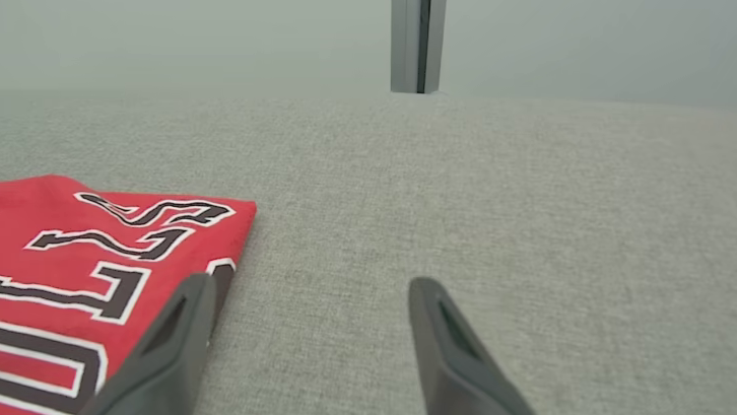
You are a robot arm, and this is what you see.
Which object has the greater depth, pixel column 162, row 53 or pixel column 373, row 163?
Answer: Pixel column 162, row 53.
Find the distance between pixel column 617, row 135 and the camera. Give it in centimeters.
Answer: 32.5 cm.
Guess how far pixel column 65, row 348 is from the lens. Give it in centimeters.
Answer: 14.3 cm.
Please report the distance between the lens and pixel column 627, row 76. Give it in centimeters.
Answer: 64.0 cm.
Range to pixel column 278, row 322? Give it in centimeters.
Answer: 18.8 cm.
